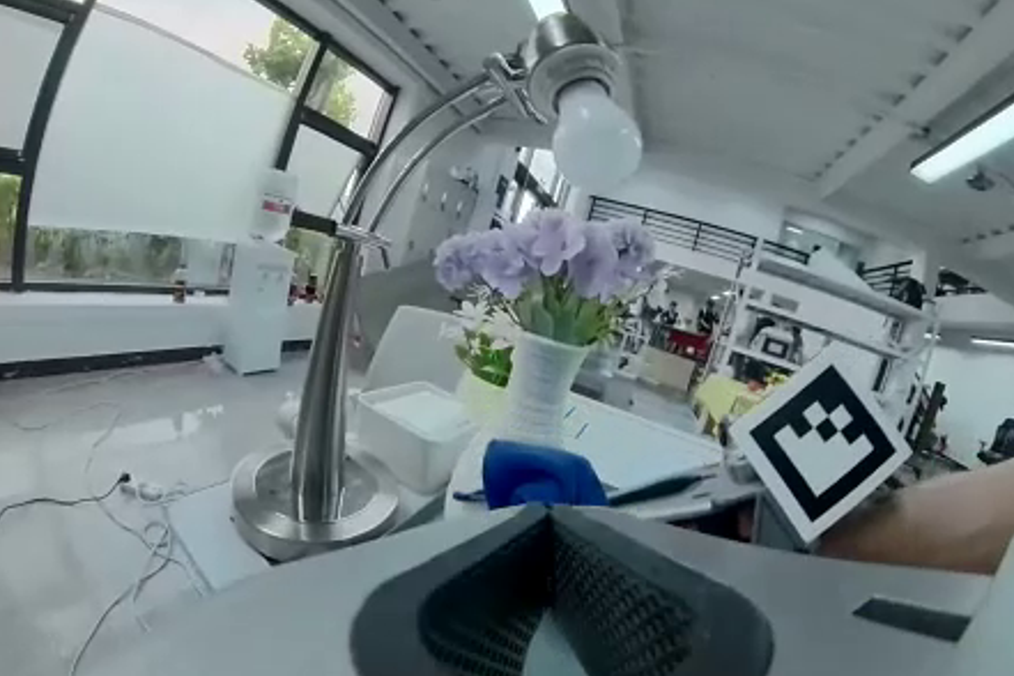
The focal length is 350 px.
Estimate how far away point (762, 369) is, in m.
2.734
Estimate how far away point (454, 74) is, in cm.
288.0
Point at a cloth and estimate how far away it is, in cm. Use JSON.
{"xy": [523, 472], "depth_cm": 21.3}
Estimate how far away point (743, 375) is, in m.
2.802
